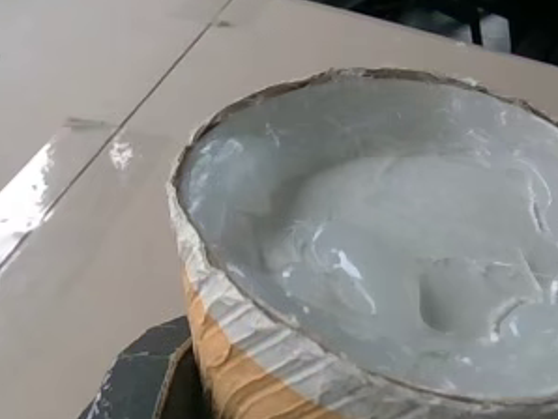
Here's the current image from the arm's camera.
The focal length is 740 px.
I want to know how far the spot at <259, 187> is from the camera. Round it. 8 centimetres, roughly.
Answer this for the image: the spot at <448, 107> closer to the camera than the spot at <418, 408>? no
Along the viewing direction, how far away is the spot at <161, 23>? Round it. I'd estimate 55 centimetres.
